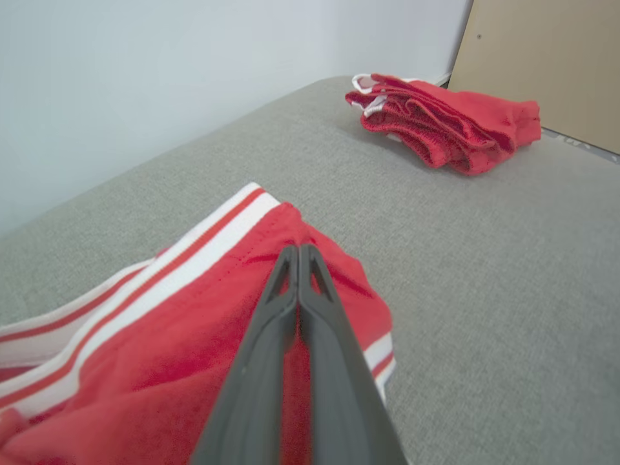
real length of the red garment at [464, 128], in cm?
Somewhere around 16.7 centimetres.
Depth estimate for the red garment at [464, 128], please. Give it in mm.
The depth is 254 millimetres.
